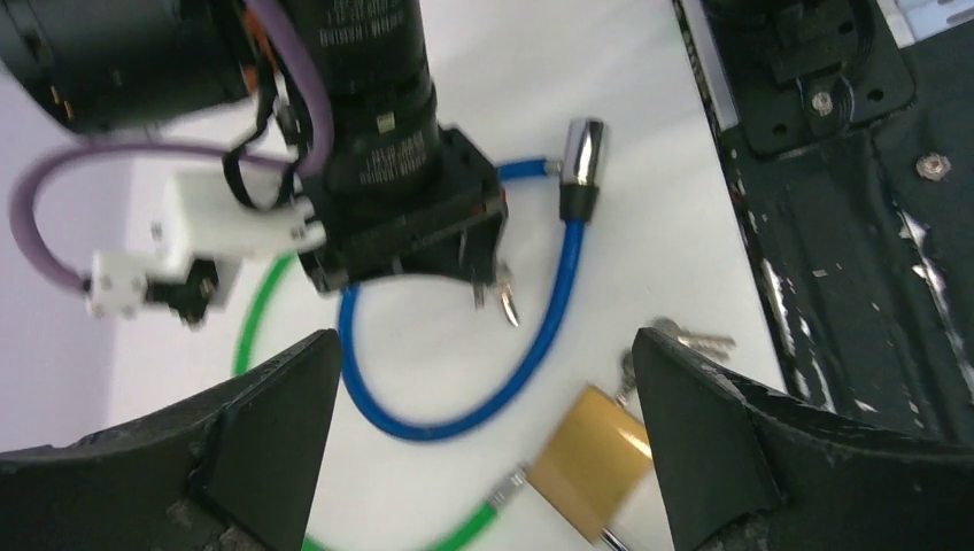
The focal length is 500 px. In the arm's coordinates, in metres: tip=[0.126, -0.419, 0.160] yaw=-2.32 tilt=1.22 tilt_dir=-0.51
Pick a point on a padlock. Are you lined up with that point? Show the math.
Padlock: at (590, 460)
Spot straight below the gripper: (635, 370)
Gap right in the image ≈ -0.022 m
Gap up in the image ≈ -0.047 m
Image right, in the arm's axes = (cos(yaw), sin(yaw)) = (cos(-2.32), sin(-2.32)) = (-0.681, -0.732)
Image up, in the arm's axes = (-sin(yaw), cos(yaw)) = (0.732, -0.681)
Move = gap right × image right + gap up × image up = -0.022 × (-0.681, -0.732) + (-0.047) × (0.732, -0.681) = (-0.019, 0.048) m
Goal = tip + move = (0.126, -0.419) + (-0.019, 0.048) = (0.107, -0.371) m
Length of the move = √((-0.019)² + 0.048²) = 0.052 m
Lined up (within 0.02 m)? 0.052 ≥ 0.02, so no
